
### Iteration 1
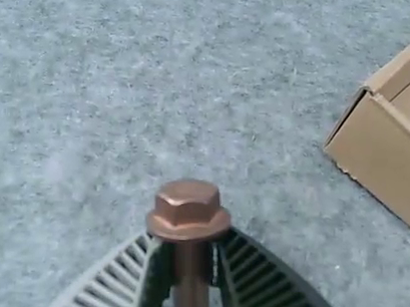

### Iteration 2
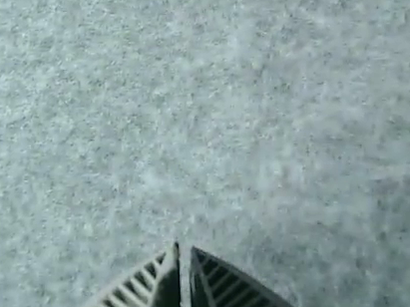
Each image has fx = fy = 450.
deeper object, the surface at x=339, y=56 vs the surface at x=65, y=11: the surface at x=65, y=11
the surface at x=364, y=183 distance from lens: 18.3 cm
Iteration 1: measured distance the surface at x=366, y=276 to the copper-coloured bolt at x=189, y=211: 8.4 cm
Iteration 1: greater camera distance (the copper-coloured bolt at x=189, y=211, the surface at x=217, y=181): the surface at x=217, y=181
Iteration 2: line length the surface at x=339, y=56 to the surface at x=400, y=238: 8.6 cm
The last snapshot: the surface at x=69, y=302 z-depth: 18.5 cm
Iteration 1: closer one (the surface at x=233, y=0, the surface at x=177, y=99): the surface at x=177, y=99
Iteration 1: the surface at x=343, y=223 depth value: 17.2 cm
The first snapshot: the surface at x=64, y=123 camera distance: 18.4 cm
